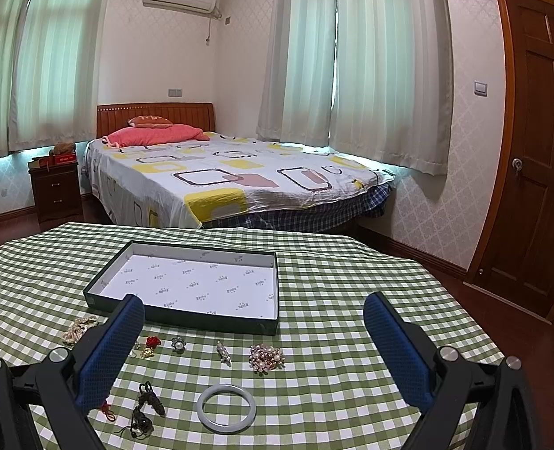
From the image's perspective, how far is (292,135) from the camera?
2.13m

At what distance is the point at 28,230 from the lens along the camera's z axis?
1.51m

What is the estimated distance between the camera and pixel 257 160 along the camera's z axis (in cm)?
148.8

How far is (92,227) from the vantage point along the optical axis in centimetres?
69.0

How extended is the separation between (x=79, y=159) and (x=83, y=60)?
0.97 metres

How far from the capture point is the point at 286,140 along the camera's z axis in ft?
7.15

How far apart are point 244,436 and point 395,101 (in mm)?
1808

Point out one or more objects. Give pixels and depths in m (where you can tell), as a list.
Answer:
- pale bangle [226,408]
- slim brooch [223,353]: 0.342 m

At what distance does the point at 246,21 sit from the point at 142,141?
1.73 m

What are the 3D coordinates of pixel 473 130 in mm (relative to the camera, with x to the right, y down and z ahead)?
(1217, -563, 1259)

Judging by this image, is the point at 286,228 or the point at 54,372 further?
the point at 286,228

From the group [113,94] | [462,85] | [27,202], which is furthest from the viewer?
[113,94]

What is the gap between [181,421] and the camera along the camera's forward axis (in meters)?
0.24

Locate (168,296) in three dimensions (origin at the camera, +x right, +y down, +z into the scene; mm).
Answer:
(-192, 129, 448)

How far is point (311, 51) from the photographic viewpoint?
1.80m

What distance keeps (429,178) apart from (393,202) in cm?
31.5

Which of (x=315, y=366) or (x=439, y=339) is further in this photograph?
(x=439, y=339)

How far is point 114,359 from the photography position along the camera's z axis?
0.07 meters
